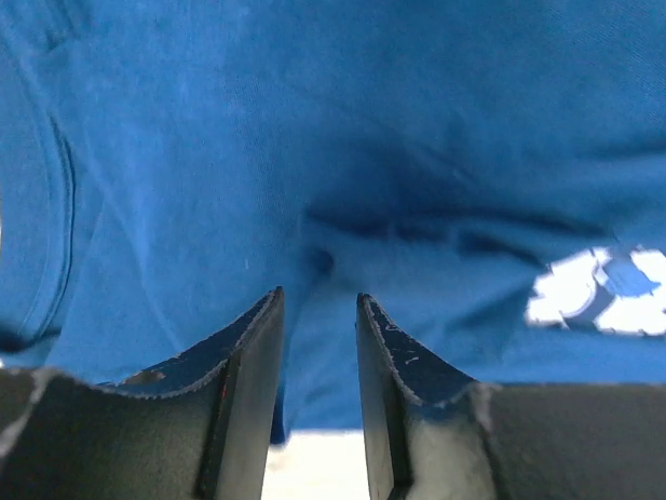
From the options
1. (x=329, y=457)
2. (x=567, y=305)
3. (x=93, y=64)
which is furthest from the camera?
(x=329, y=457)

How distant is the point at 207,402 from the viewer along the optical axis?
6.5cm

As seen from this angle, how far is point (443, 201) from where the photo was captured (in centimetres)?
15.8

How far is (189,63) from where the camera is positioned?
0.128 meters

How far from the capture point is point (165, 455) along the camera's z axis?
2.22 inches

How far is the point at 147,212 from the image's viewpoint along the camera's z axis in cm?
15.6

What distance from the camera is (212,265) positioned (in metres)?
0.170

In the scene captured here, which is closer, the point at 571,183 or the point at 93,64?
the point at 93,64

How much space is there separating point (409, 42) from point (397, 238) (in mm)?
67

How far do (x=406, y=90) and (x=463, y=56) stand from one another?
0.020 meters

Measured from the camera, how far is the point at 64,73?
0.129 meters

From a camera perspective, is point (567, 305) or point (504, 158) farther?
point (567, 305)

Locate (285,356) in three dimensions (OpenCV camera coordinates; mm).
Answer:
(-22, 49, 192)

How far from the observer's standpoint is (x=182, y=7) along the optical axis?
0.387ft

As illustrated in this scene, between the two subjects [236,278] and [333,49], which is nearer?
[333,49]

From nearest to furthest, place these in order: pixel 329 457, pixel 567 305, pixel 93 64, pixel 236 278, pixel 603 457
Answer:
pixel 603 457 < pixel 93 64 < pixel 236 278 < pixel 567 305 < pixel 329 457

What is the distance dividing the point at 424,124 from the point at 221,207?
0.258 ft

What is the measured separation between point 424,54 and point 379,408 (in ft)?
0.353

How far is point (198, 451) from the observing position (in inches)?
2.43

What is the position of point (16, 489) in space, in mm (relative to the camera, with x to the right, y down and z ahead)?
(-24, 18, 32)

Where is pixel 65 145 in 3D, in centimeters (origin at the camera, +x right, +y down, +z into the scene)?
(-9.4, -3.7, 14.8)

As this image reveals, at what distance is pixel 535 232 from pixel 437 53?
7.3cm

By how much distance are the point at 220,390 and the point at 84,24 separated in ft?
0.374
